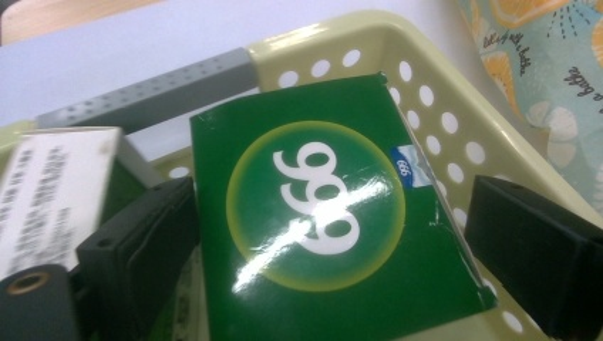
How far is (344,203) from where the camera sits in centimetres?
8.6

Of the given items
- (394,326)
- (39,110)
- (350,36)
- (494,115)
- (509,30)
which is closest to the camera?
(394,326)

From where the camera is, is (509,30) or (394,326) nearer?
(394,326)

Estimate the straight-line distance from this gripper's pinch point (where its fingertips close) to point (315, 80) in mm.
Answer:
51

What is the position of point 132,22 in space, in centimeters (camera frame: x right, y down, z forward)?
(-13.8, -12.2, 25.1)

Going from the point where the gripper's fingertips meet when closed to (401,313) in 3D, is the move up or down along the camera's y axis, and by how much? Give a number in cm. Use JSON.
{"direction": "down", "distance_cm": 3.0}

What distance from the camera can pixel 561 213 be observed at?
67 millimetres

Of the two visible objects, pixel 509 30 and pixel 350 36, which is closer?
pixel 350 36

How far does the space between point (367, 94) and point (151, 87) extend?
0.08 m

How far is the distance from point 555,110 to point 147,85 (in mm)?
177

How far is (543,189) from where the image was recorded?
0.09 metres

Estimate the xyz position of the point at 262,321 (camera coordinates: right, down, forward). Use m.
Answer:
(-0.009, 0.037, 0.075)

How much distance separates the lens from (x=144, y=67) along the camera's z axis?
22.8cm

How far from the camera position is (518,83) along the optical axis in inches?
6.37

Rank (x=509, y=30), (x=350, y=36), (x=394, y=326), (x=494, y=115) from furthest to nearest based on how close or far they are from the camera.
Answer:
(x=509, y=30), (x=350, y=36), (x=494, y=115), (x=394, y=326)

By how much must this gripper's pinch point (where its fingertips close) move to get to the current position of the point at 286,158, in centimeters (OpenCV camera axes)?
(-1.5, -1.0, -1.9)

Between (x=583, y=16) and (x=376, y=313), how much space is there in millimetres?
164

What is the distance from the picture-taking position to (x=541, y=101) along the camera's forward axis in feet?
0.49

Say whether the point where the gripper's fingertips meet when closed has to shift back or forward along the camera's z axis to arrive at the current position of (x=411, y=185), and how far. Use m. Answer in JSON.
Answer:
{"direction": "back", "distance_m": 0.023}

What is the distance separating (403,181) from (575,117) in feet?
0.34

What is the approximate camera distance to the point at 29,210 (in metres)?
0.08

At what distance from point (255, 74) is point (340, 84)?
34 mm

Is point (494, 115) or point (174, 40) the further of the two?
point (174, 40)

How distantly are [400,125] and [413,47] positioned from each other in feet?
0.13

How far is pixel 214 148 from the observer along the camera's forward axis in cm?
9.7

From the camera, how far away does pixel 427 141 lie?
133 millimetres

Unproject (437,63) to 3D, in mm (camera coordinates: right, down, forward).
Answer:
(52, -40, 115)
